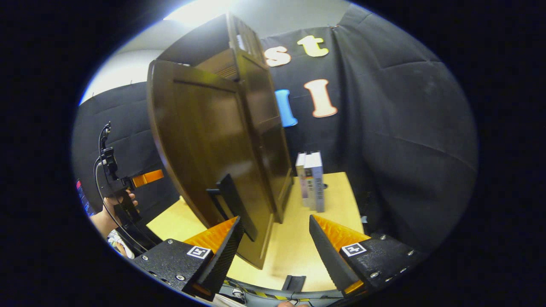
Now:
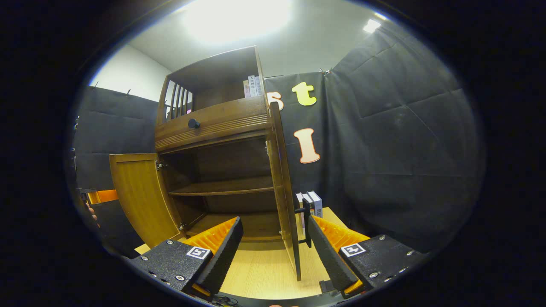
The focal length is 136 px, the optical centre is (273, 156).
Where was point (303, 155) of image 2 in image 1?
[316, 108]
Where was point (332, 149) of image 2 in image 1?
[352, 102]
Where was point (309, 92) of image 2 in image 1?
[319, 44]
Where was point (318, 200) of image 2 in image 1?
[318, 166]
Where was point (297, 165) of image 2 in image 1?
[309, 119]
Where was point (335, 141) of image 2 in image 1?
[354, 95]
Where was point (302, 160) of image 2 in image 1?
[315, 114]
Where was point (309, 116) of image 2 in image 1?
[321, 67]
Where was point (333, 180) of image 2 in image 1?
[353, 140]
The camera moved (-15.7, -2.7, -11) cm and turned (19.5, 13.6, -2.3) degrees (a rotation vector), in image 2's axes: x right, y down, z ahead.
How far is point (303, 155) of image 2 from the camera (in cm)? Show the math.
In image 1: (316, 108)
Lens distortion: too large to triangulate
Depth by eye ≈ 116.8 cm
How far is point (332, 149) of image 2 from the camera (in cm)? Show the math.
In image 1: (352, 102)
Lens distortion: too large to triangulate
Depth by eye ≈ 112.6 cm
